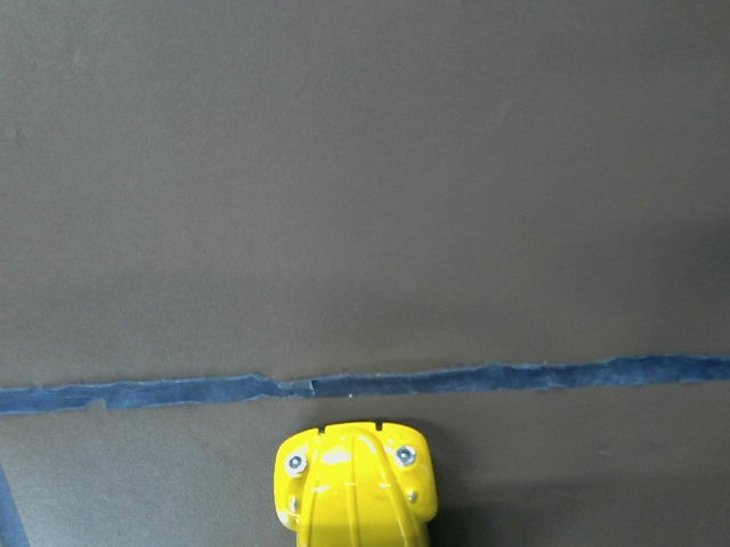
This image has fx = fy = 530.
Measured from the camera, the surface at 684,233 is 14.6cm away.
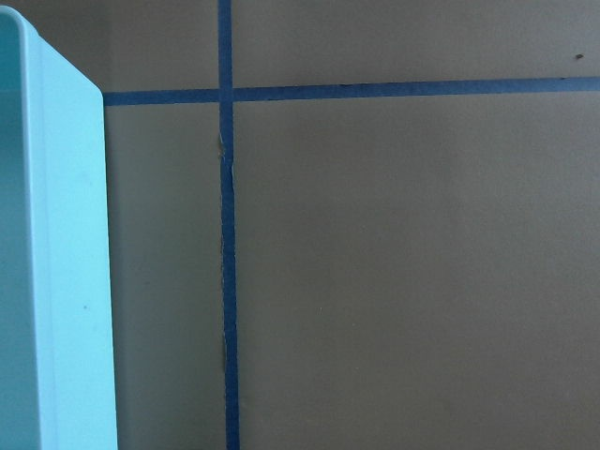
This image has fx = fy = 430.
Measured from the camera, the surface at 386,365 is 32.4cm away.
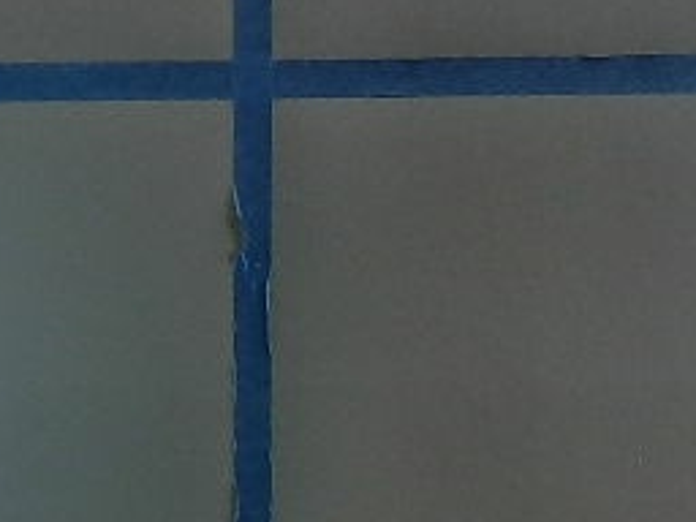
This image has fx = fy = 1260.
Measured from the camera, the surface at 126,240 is 33.9cm away.
